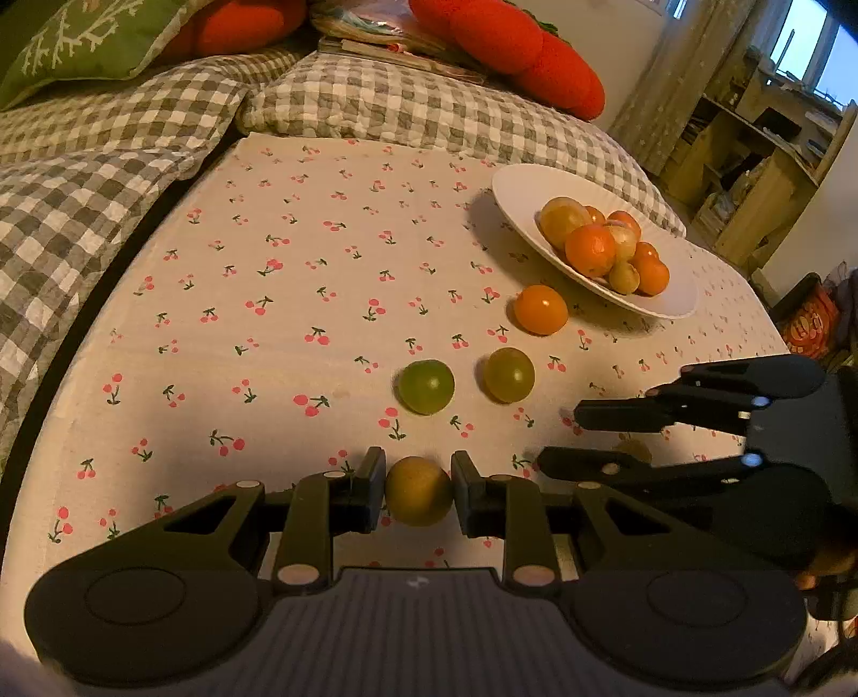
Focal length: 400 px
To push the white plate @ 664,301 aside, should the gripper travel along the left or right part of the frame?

Right

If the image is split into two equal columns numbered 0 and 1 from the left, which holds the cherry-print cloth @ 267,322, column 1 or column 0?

Column 0

